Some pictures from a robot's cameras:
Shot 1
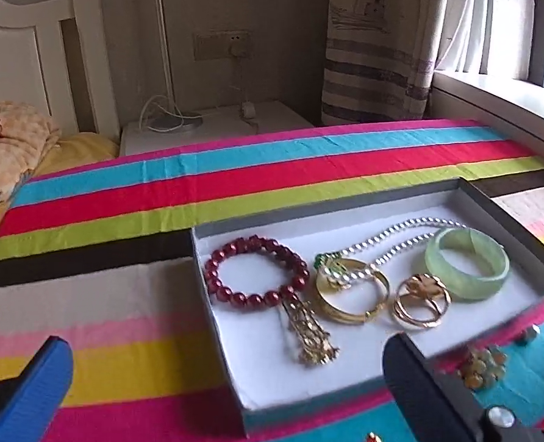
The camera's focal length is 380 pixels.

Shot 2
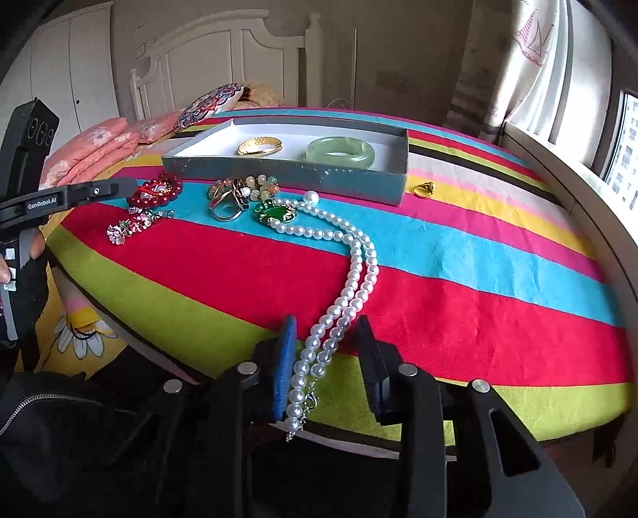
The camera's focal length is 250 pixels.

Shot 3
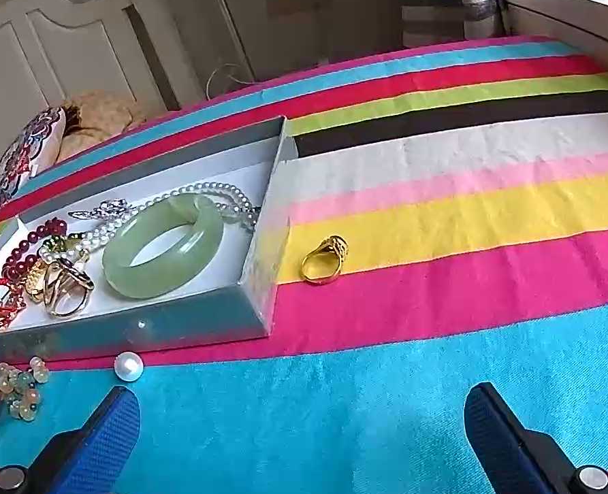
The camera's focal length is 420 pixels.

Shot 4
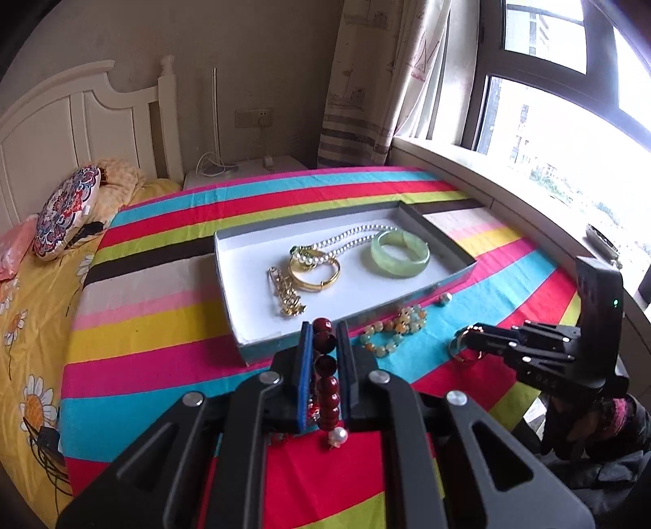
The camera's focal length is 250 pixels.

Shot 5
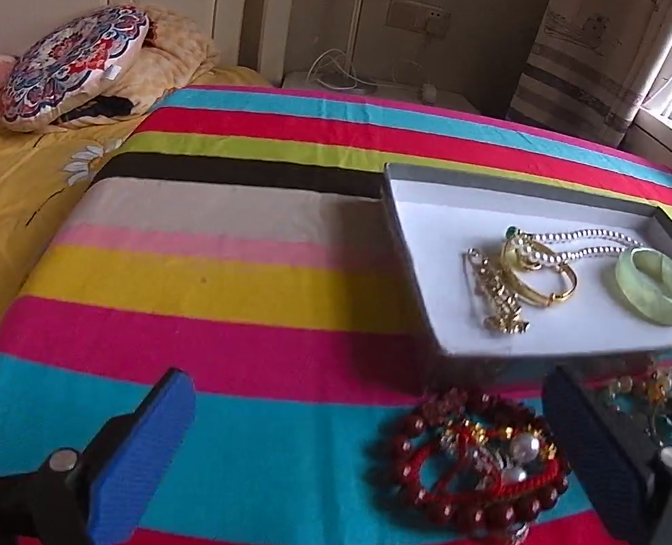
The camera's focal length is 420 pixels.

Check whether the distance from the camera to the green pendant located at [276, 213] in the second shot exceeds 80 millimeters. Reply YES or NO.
YES.

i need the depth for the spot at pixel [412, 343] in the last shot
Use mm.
213 millimeters.

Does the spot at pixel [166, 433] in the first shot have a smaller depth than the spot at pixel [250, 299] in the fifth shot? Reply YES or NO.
YES.

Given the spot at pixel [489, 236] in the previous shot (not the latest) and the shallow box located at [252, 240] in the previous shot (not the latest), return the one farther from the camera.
The spot at pixel [489, 236] in the previous shot (not the latest).

